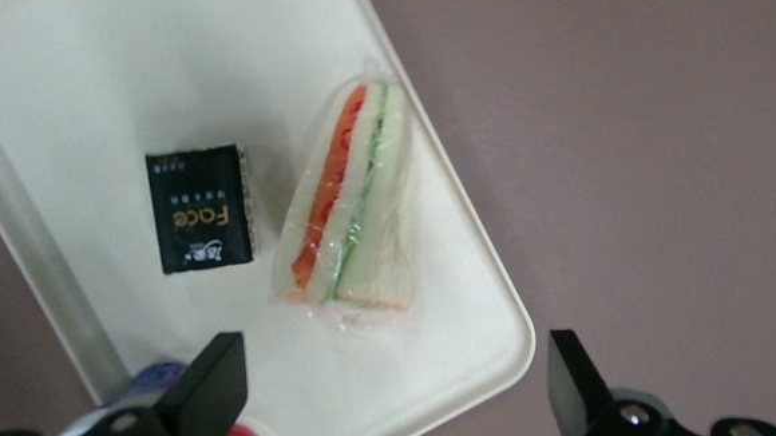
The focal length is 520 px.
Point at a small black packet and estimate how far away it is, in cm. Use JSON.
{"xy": [198, 209], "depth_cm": 30.5}
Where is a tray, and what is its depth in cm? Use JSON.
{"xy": [159, 11], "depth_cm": 32.9}
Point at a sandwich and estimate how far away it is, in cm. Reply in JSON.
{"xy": [351, 203], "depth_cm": 32.4}
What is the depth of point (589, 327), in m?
0.358
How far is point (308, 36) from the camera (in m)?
0.337
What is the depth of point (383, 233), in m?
0.336
